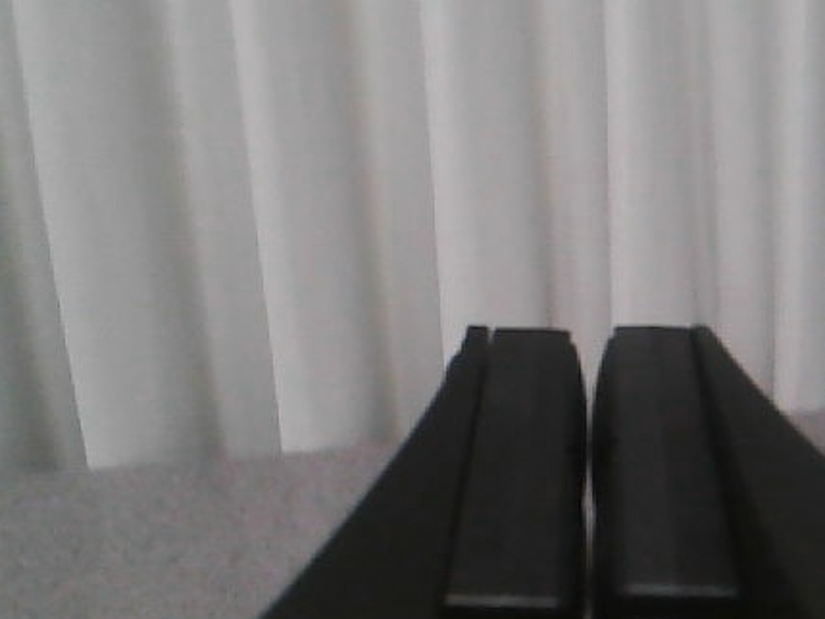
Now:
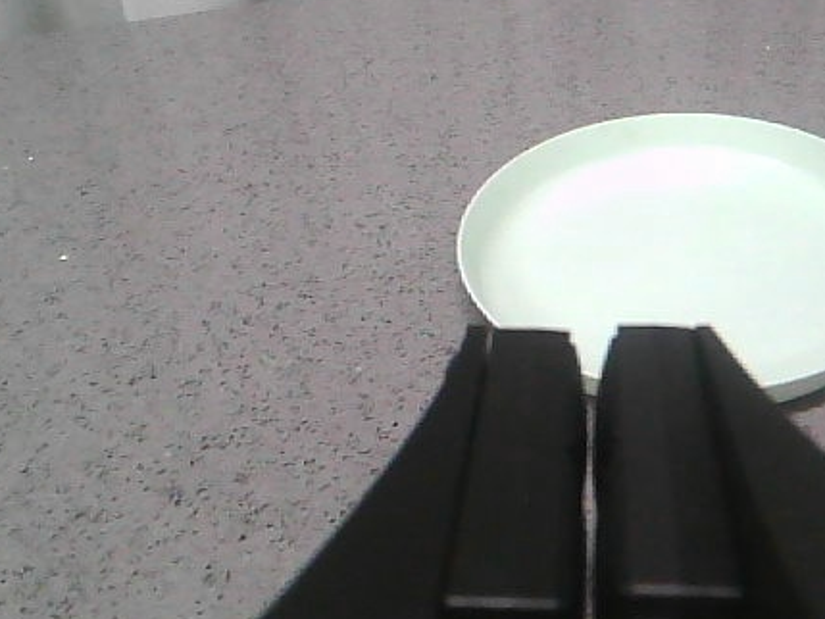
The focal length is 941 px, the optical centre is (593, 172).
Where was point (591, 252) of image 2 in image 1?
out of view
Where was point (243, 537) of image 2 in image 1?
out of view
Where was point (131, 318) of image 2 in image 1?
out of view
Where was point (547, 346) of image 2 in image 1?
on the gripper
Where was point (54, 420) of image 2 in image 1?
out of view
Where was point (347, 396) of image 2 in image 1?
out of view
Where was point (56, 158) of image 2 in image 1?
hidden
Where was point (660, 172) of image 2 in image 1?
out of view
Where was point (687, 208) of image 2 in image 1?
out of view
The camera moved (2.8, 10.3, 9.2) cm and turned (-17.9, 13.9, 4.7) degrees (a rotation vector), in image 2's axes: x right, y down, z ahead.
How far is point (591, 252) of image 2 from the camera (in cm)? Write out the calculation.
Match in image 1: out of view, so can't triangulate
Depth: about 39.0 cm
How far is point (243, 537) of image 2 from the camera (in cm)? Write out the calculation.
Match in image 1: out of view, so can't triangulate
Depth: about 28.5 cm
